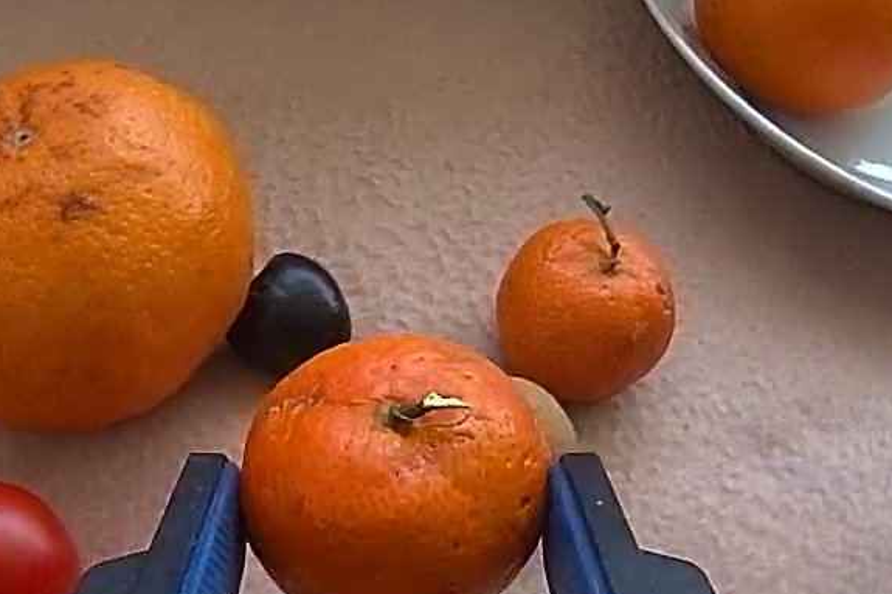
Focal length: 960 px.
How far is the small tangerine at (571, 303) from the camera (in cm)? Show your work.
Real size ≈ 3.6 cm
Edges: (519, 248), (643, 378)
Apparent size = √((643 − 519)² + (378 − 248)²) = 180 px
Distance from the camera = focal length × real size ÷ apparent size = 960 × 3.6 ÷ 180 = 19.2 cm
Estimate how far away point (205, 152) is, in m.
0.164
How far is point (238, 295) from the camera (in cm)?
16.8
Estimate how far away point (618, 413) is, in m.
0.195
